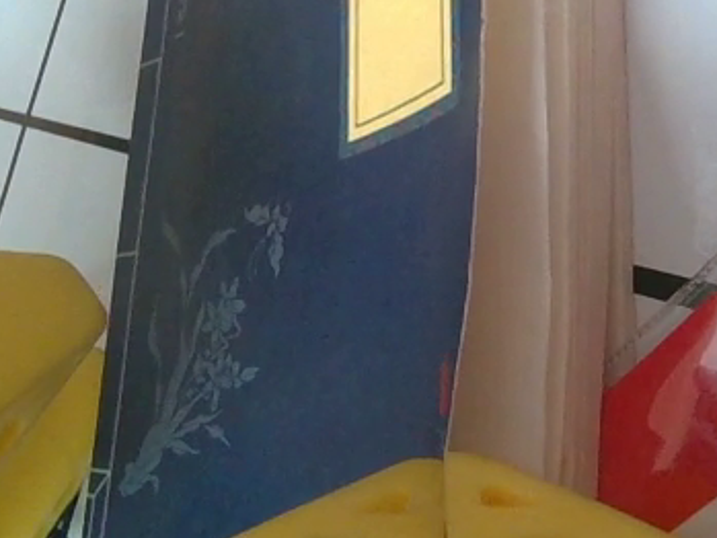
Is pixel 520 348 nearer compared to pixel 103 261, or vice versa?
pixel 520 348

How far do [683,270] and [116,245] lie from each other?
157mm

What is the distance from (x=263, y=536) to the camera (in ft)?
0.246

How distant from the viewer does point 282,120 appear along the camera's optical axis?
146 millimetres

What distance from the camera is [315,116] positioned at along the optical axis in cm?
13.6

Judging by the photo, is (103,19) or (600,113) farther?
(103,19)

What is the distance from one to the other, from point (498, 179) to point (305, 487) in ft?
0.186

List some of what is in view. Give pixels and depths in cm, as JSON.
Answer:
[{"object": "white pages", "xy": [561, 109], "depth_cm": 10.5}]

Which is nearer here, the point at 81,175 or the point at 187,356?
the point at 187,356

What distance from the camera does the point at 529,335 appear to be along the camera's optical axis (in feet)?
0.344

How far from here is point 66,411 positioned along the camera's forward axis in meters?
0.200

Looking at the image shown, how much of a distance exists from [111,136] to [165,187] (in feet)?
0.190

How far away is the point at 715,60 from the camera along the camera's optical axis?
0.110m

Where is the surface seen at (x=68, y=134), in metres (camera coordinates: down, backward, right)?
(-0.042, -0.257, -0.090)

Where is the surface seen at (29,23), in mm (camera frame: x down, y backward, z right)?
(-89, -298, -119)

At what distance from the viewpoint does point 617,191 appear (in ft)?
0.375

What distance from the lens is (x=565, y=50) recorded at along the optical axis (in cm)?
10.6

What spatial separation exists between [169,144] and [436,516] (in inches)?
5.29
